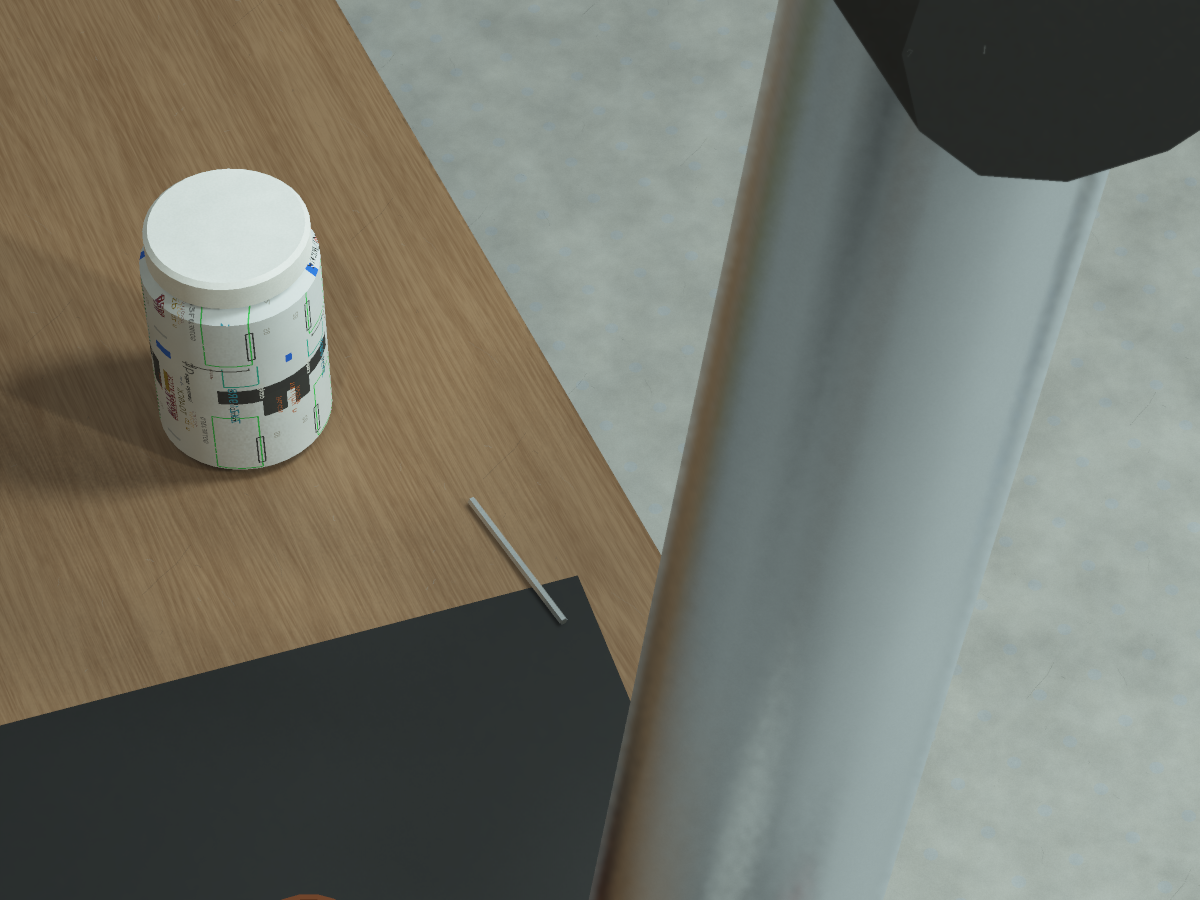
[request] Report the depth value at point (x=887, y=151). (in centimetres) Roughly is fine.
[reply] 77
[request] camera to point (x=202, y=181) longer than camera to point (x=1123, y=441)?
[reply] no
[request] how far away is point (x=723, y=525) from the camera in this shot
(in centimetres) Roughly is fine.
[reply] 87
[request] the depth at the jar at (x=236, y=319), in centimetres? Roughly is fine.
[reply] 144
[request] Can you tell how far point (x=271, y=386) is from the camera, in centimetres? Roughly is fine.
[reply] 148
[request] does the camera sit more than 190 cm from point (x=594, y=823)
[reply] no
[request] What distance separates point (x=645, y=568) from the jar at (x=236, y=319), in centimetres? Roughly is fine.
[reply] 20
